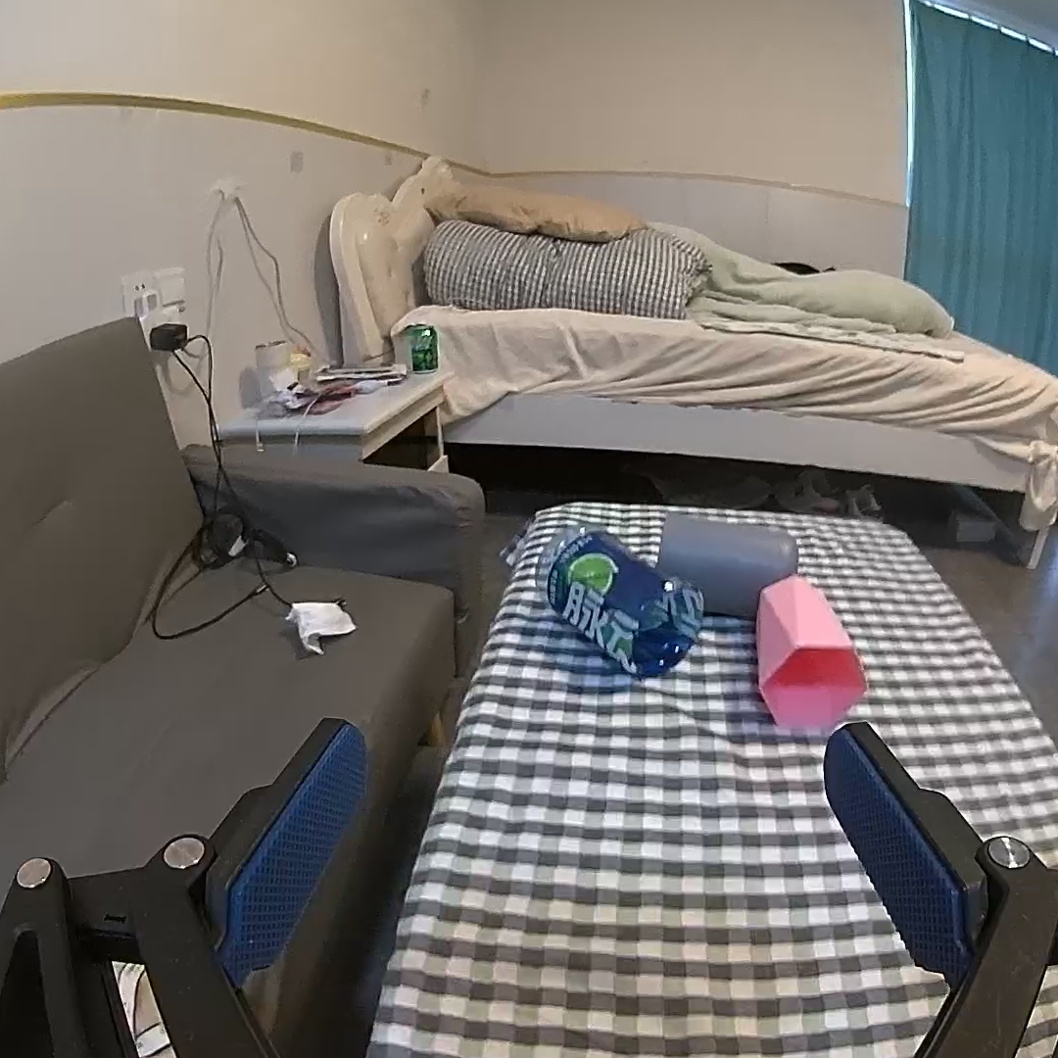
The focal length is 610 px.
Query: Sweeping across the picture rightward, which of the pink cup or the blue bottle at pixel column 641, row 616 gets touched last?
A) the blue bottle B) the pink cup
Result: B)
Query: Which way, right or left, would the blue bottle at pixel column 641, row 616 travel in the picture if someone kicked it straight away from the pink cup?
A) right B) left
Result: B)
